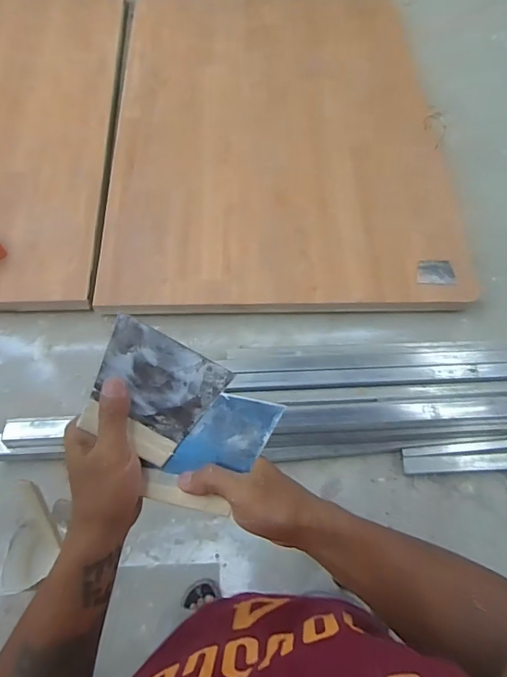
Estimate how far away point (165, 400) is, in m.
0.379
